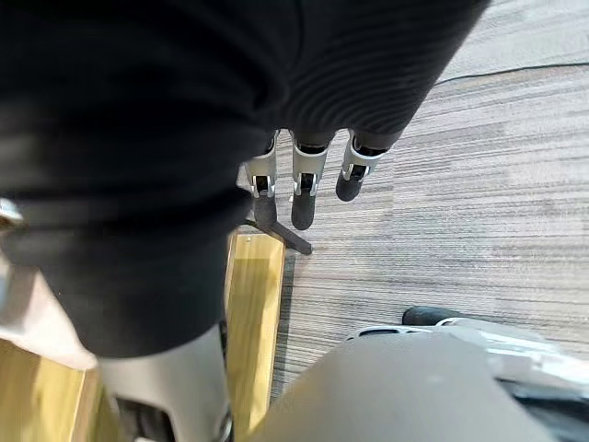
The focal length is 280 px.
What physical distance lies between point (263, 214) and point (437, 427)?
11.4 centimetres

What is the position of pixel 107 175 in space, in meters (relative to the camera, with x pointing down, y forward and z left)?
(-0.009, 0.042, 0.027)

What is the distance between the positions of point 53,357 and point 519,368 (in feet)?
1.117

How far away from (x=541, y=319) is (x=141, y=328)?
1.905 feet

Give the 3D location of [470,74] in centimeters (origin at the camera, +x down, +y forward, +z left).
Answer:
(-32.7, 56.3, -37.7)

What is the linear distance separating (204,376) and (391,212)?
1.848 feet

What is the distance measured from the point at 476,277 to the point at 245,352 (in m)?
0.440

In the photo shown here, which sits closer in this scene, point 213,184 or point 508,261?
point 213,184

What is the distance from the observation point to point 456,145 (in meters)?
0.544

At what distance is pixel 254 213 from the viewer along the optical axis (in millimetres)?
153

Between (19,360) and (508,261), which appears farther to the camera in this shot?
(508,261)

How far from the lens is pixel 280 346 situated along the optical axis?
608mm

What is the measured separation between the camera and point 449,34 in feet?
0.179

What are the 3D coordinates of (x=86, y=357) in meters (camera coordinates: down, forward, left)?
(0.096, 0.213, 0.155)

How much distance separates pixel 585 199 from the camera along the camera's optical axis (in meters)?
0.437

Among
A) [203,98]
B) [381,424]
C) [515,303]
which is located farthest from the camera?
[515,303]

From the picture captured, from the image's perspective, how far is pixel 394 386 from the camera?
0.087 m

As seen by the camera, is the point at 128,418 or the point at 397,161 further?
the point at 397,161

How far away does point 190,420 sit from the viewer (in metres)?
0.060

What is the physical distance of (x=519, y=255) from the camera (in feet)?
1.511

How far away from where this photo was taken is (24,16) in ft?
0.097

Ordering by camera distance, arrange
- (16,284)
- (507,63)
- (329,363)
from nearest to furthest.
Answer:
(329,363)
(16,284)
(507,63)

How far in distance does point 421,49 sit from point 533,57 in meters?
0.706
